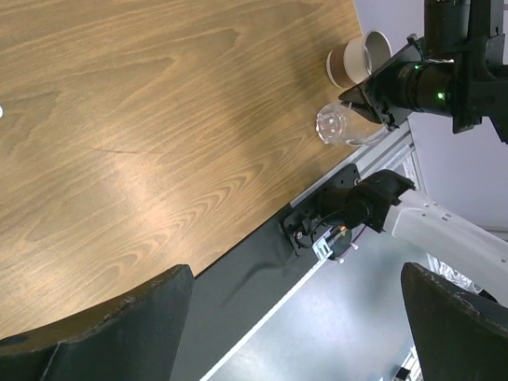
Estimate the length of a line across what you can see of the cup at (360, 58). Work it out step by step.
Real span ≈ 10.9 cm
Edges: (328, 75), (389, 44)
Span in the image = √((389 − 328)² + (75 − 44)²) = 68 px
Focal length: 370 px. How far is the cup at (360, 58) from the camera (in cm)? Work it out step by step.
Distance = focal length × real span / span in the image = 370 × 10.9 / 68 = 59.3 cm
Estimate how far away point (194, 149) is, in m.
0.47
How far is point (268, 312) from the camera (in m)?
0.56
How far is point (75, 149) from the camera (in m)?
0.38
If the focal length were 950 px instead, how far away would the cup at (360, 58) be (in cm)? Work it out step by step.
Distance = focal length × real span / span in the image = 950 × 10.9 / 68 = 152.3 cm
